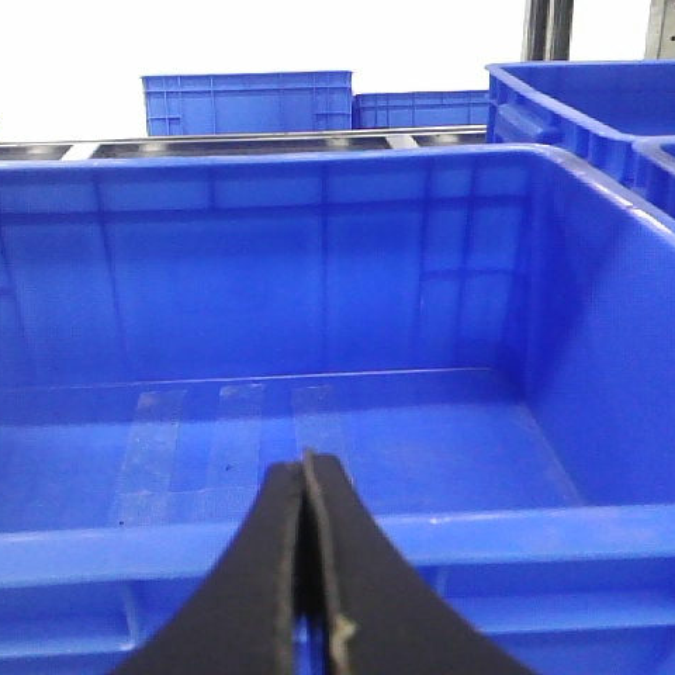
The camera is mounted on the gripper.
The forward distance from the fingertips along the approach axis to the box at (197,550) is 1.7 cm.
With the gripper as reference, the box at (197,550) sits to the left.
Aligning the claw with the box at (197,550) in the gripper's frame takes 2.1 cm to the left and 2.1 cm down.
